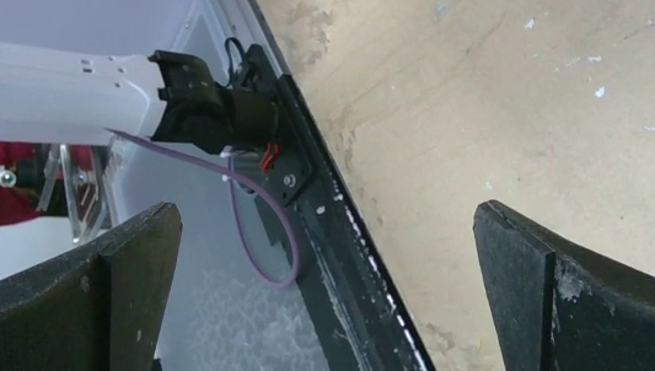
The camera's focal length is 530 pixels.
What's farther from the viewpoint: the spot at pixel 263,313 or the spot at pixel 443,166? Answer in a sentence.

The more distant is the spot at pixel 263,313.

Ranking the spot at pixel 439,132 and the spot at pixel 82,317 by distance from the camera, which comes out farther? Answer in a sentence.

The spot at pixel 439,132 is the more distant one.

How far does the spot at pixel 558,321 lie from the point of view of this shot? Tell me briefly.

97 mm from the camera.

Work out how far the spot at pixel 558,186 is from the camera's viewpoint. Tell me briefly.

Roughly 348 mm.

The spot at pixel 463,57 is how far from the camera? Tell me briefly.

Depth: 406 mm.

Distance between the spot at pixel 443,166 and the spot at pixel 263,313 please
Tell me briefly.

Best guess: 302 mm.

